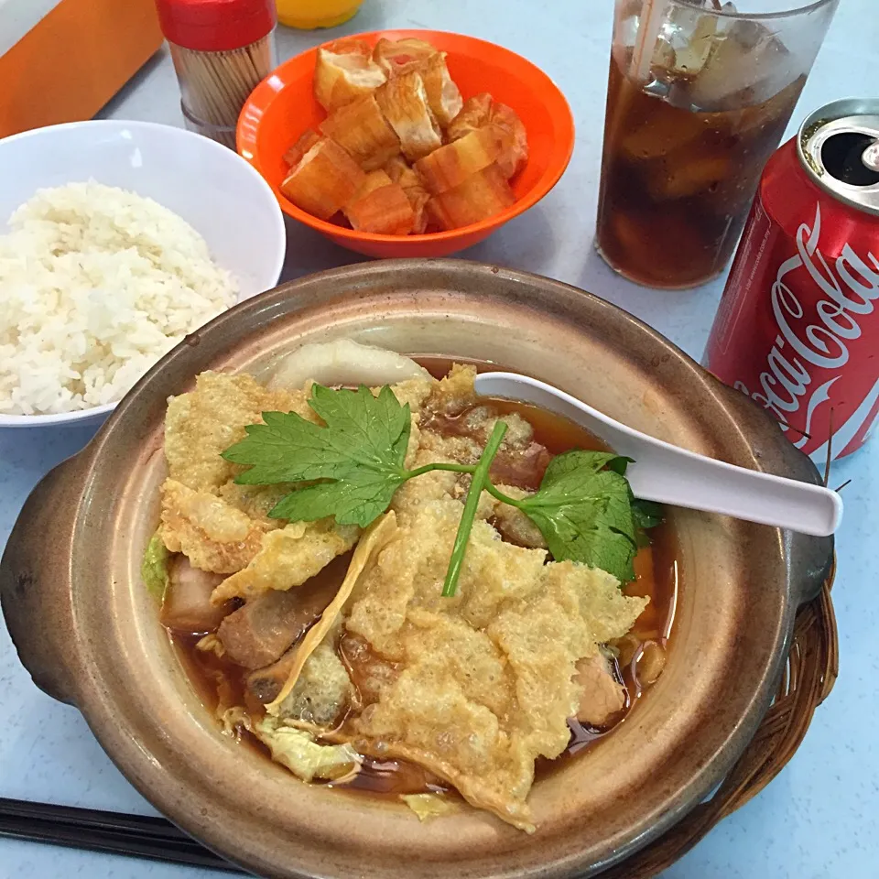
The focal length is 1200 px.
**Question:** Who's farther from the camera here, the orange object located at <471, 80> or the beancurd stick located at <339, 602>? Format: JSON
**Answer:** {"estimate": "orange object"}

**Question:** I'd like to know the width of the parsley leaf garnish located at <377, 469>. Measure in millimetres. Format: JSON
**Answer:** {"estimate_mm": 62}

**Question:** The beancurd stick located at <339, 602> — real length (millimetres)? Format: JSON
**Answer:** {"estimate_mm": 75}

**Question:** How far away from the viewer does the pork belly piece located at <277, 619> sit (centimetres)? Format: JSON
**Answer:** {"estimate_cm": 38}

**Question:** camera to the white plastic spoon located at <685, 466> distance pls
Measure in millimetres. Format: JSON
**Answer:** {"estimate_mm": 382}

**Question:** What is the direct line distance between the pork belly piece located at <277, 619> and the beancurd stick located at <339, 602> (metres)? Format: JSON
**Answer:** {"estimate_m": 0.02}

